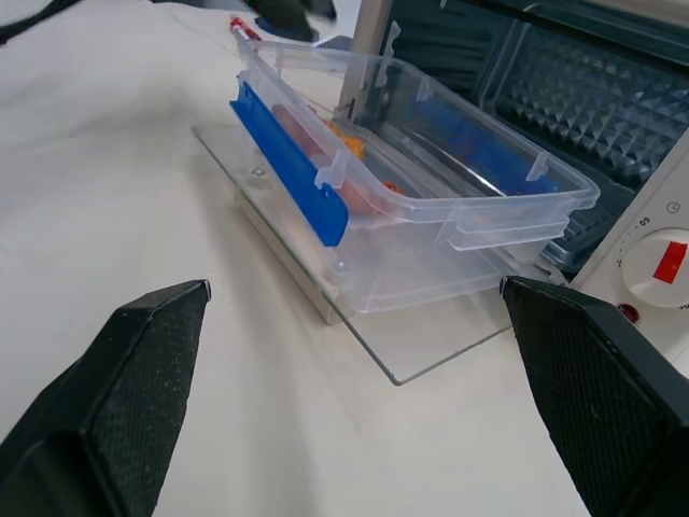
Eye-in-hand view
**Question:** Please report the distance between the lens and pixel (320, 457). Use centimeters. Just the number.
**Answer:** 17

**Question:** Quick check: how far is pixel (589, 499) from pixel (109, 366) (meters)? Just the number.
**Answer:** 0.08

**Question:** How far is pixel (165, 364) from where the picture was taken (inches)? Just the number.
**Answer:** 3

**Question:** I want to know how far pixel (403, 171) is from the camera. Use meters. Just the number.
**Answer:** 0.34

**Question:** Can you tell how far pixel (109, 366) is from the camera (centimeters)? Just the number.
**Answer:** 6

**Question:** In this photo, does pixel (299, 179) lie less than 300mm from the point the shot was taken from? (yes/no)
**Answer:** yes

